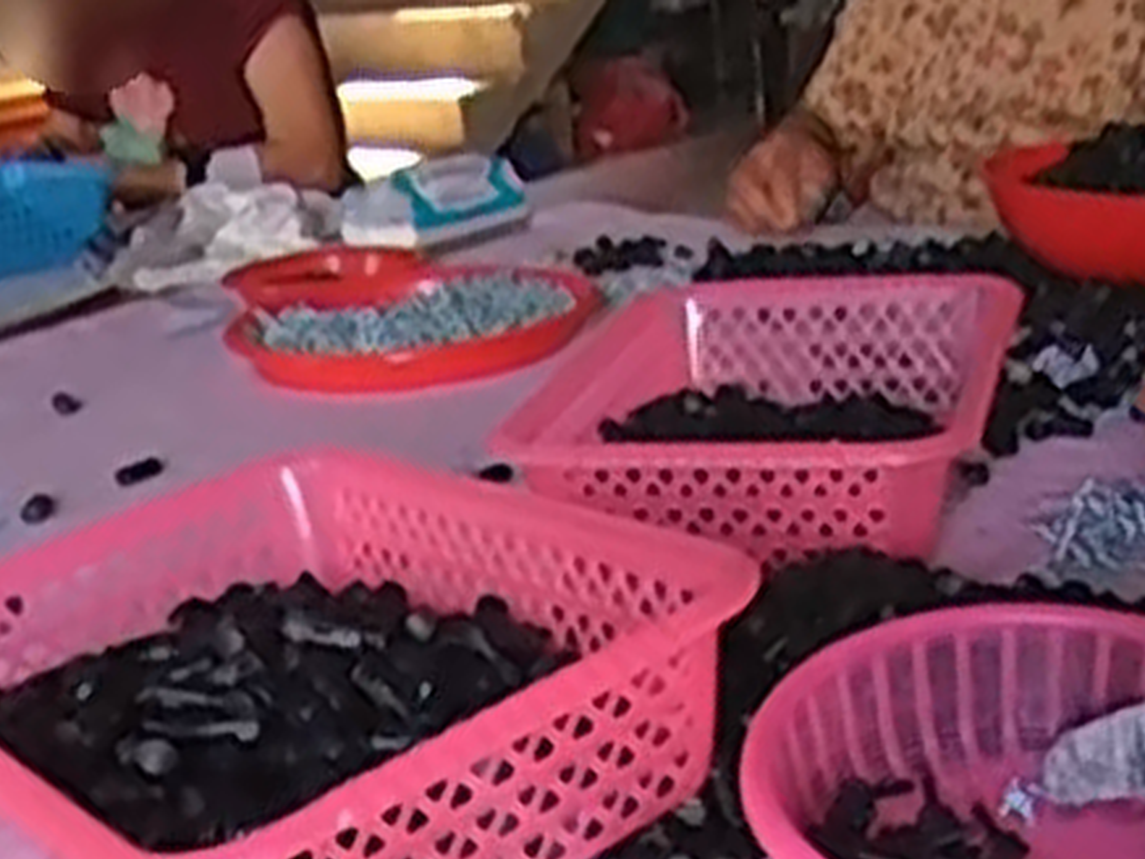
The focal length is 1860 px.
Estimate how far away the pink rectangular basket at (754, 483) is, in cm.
91.3
